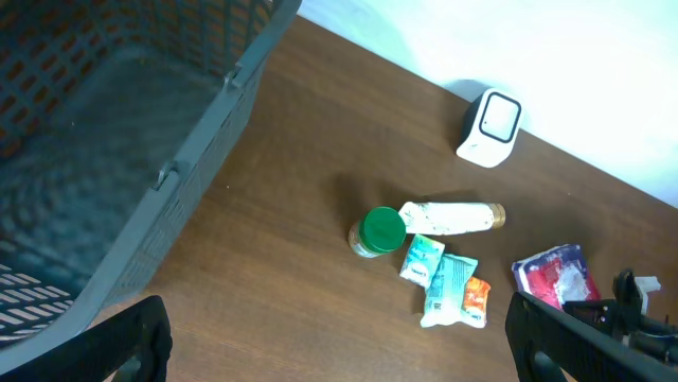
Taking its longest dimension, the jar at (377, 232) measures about 9.1 centimeters.
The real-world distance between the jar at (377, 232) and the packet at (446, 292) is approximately 15.6 centimeters.
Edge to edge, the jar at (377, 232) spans 6.1 centimeters.
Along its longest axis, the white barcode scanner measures 14.0 centimeters.
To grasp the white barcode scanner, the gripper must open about 9.8 centimeters.
